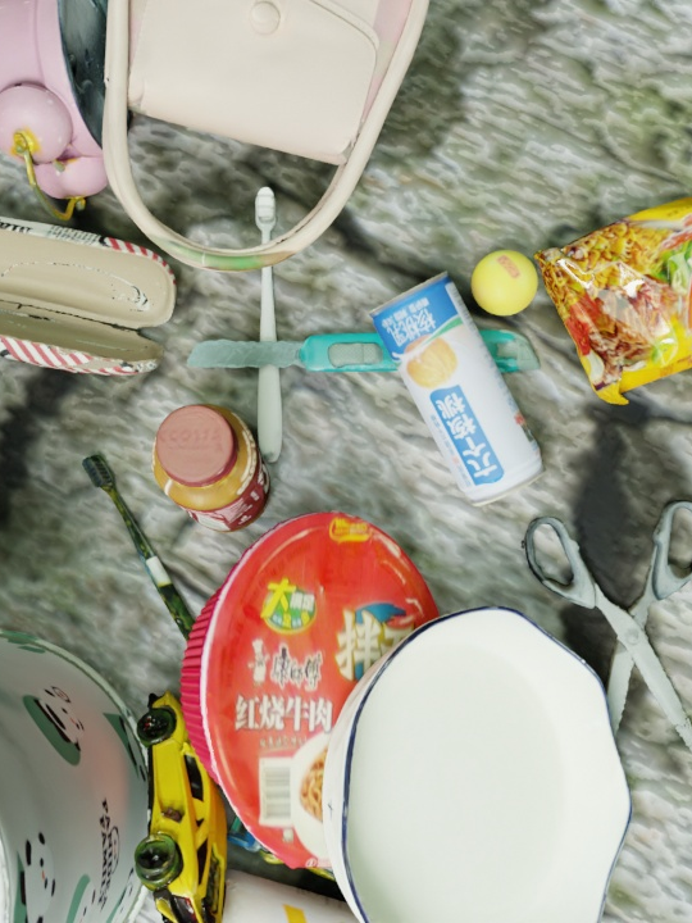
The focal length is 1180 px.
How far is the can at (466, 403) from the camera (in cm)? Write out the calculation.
Edges: (409, 289), (515, 489)
Physical size ≈ 13.7 cm
Size in pixels = sqrt((515 - 409)^2 + (489 - 289)^2) = 226 px
Distance from the camera = focal length * physical size / size in pixels = 1180 * 13.7 / 226 = 71.5 cm
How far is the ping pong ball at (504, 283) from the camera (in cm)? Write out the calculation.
Edges: (470, 283), (538, 283)
Physical size ≈ 4.2 cm
Size in pixels = 538 - 470 = 68 px
Distance from the camera = focal length * physical size / size in pixels = 1180 * 4.2 / 68 = 72.9 cm
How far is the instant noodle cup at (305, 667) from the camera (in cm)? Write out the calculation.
Edges: (374, 525), (246, 829)
Physical size ≈ 18.5 cm
Size in pixels = sqrt((374 - 246)^2 + (829 - 525)^2) = 330 px
Distance from the camera = focal length * physical size / size in pixels = 1180 * 18.5 / 330 = 66.2 cm
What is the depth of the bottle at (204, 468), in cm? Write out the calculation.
Edges: (212, 405), (212, 529)
Physical size ≈ 7.0 cm
Size in pixels = 529 - 405 = 124 px
Distance from the camera = focal length * physical size / size in pixels = 1180 * 7.0 / 124 = 66.6 cm
